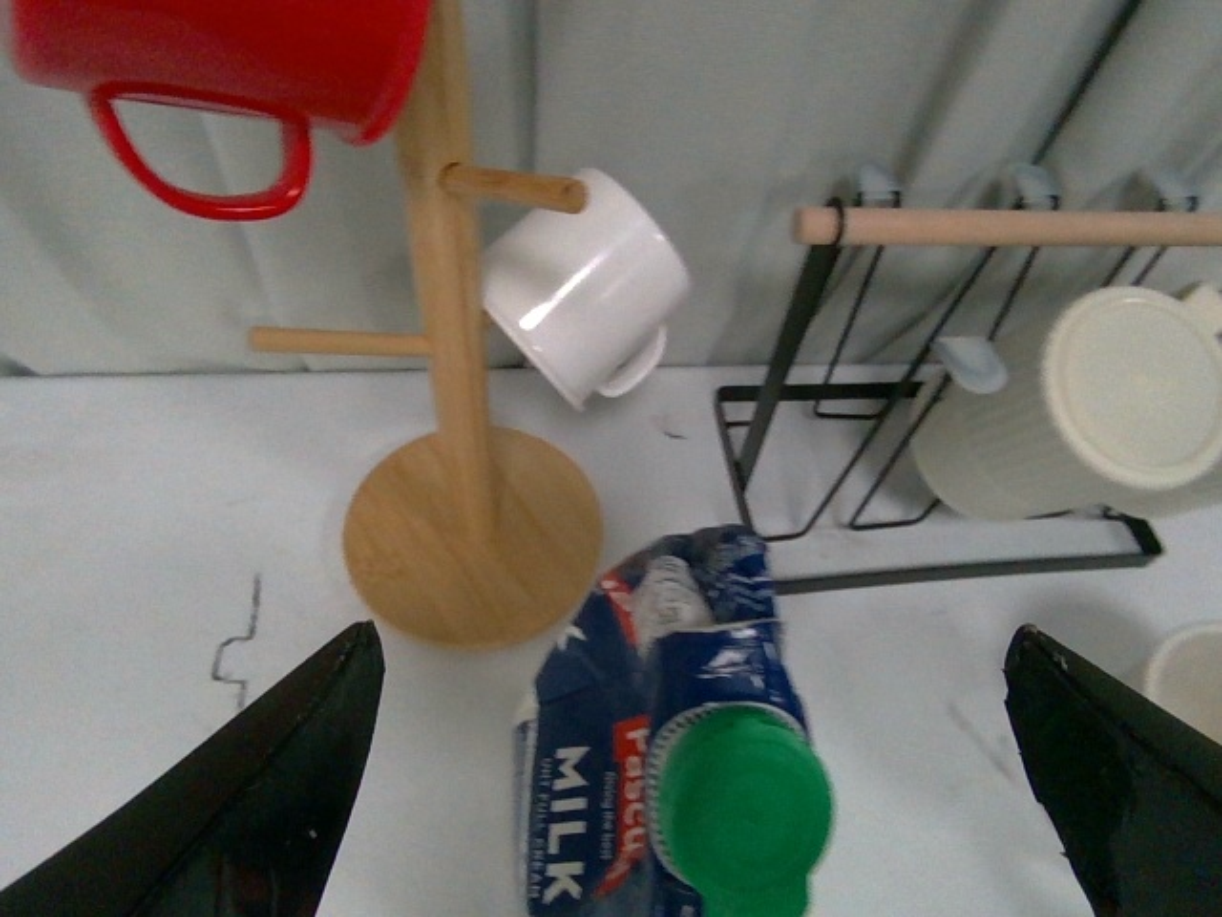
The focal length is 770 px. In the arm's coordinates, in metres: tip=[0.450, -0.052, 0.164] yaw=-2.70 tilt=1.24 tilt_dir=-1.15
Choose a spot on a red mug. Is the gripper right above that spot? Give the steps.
Red mug: pixel (228, 69)
Spot straight below the gripper: (633, 757)
Error right in the image ≈ -0.087 m
Error up in the image ≈ 0.103 m
Image right, in the arm's axes = (cos(yaw), sin(yaw)) = (cos(-2.70), sin(-2.70)) = (-0.904, -0.427)
Image up, in the arm's axes = (-sin(yaw), cos(yaw)) = (0.427, -0.904)
Move = error right × image right + error up × image up = -0.087 × (-0.904, -0.427) + 0.103 × (0.427, -0.904) = (0.123, -0.056) m
Target = tip + move = (0.450, -0.052) + (0.123, -0.056) = (0.573, -0.108) m
Distance to move = √(0.123² + (-0.056)²) = 0.135 m
Lined up (within 0.02 m)? 0.135 ≥ 0.02, so no
